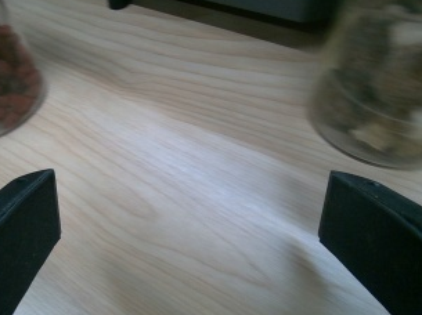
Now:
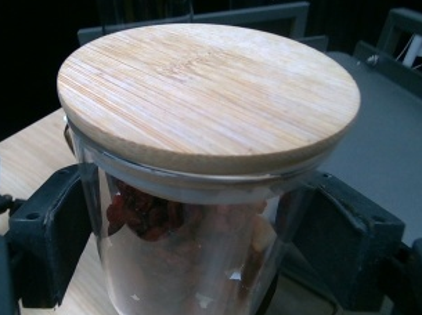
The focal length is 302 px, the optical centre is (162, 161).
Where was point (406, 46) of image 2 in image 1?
out of view
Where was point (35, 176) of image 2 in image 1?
out of view
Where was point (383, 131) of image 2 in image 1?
out of view
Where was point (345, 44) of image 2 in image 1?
out of view
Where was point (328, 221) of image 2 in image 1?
on the gripper
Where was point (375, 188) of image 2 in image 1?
out of view
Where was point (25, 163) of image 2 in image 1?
out of view
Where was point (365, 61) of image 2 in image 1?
out of view
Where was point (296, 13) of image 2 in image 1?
out of view
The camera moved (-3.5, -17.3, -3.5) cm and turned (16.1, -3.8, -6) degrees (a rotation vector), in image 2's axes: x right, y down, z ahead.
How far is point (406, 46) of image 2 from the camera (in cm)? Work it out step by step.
Same point in image 1: out of view, so can't triangulate
Depth ≈ 142.4 cm
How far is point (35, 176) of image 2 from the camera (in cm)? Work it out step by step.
Same point in image 1: out of view, so can't triangulate
Depth ≈ 42.6 cm
